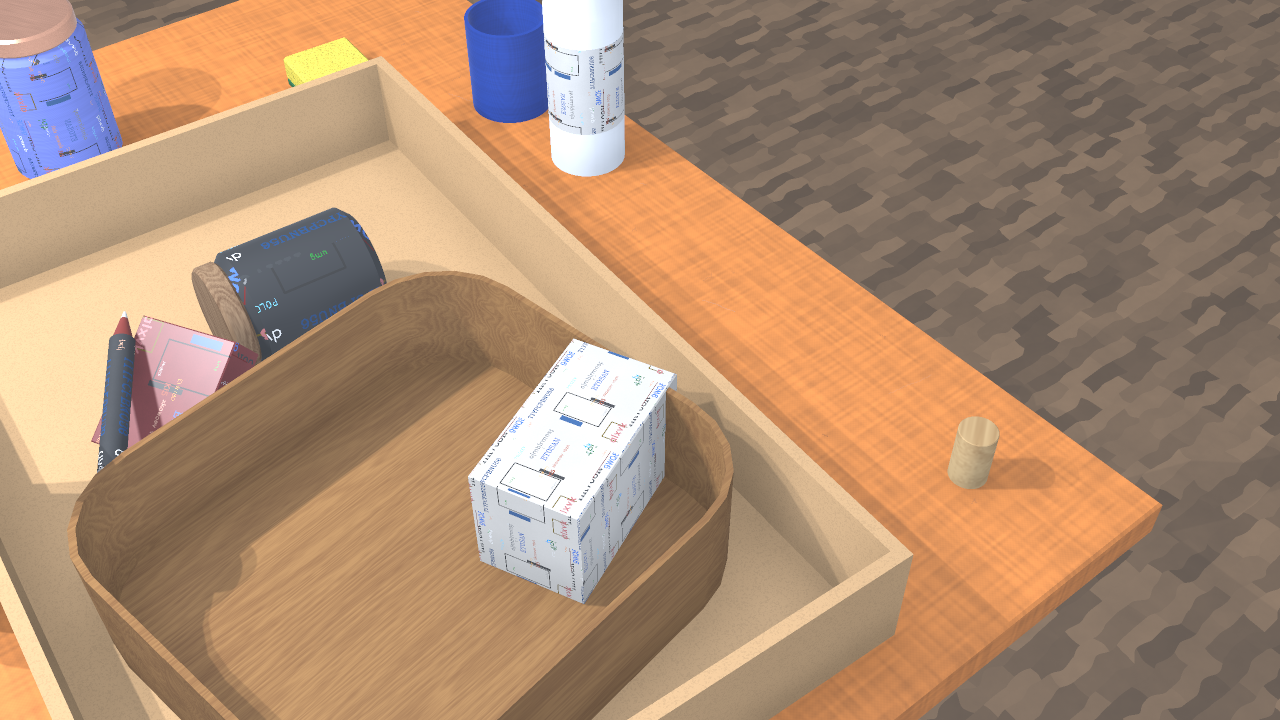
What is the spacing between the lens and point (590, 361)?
0.780 metres

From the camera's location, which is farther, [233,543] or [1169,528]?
[1169,528]

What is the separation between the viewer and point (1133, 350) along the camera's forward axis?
1923 millimetres

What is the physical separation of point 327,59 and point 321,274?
341mm

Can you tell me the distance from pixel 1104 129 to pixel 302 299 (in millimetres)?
1839

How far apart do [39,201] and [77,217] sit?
0.031m

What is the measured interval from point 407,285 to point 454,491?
0.136 m

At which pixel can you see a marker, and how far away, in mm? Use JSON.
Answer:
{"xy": [117, 394], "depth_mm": 784}

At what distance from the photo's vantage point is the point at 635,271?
38.03 inches

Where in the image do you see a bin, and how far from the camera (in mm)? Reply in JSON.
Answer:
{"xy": [371, 535], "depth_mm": 786}

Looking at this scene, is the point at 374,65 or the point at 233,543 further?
the point at 374,65

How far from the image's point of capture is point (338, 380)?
838mm

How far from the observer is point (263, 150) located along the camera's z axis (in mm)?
1014

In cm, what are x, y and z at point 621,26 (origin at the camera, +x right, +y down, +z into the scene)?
(-1.4, -24.9, 97.8)

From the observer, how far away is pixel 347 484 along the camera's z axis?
81.4 centimetres

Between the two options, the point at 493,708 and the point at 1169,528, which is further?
the point at 1169,528

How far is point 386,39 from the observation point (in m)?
1.197

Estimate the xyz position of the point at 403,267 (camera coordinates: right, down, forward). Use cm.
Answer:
(-17.4, -6.8, 96.5)

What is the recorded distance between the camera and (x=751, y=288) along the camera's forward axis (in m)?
0.952
